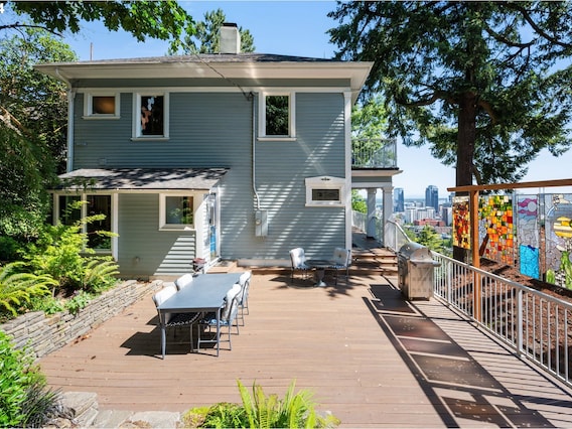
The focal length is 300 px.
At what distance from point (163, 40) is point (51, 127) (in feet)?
29.0

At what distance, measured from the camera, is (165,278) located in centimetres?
870

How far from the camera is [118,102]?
9.90 metres

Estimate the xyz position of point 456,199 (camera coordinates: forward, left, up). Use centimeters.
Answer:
(643, -359, 31)

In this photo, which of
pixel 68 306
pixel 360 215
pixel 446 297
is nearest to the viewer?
pixel 68 306

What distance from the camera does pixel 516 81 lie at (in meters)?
11.5

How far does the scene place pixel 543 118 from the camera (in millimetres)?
11571

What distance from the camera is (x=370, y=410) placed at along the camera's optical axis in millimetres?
3107

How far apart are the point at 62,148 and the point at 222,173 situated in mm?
8199

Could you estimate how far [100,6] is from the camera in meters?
6.62

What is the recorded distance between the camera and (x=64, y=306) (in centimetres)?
492

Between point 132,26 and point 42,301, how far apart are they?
5.99m

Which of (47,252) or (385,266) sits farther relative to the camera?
(385,266)

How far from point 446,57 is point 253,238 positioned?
8.57 metres

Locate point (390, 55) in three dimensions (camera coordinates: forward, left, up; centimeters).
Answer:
(1147, -392, 599)

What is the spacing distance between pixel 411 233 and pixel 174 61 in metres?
12.9

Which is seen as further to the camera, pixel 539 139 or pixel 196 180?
pixel 539 139

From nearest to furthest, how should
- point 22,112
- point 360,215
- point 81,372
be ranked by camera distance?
point 81,372 < point 22,112 < point 360,215

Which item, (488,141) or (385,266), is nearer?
(385,266)

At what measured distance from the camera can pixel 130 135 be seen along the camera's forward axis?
9973 millimetres

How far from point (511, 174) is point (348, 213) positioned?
9.21 meters

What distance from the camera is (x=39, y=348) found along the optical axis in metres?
4.26

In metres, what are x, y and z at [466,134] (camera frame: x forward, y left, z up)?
(10.75, -6.36, 2.82)
